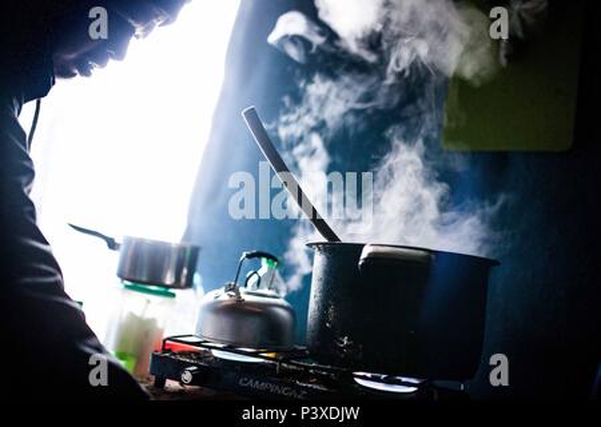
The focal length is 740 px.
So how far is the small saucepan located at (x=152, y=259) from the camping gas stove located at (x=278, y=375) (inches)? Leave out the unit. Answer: 15
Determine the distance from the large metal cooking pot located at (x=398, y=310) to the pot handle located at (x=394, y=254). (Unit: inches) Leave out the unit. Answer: 4
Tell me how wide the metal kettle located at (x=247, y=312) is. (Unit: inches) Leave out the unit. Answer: 6
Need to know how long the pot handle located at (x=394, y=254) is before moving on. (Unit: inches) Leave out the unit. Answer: 4
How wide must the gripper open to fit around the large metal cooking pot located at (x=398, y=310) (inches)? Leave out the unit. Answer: 10
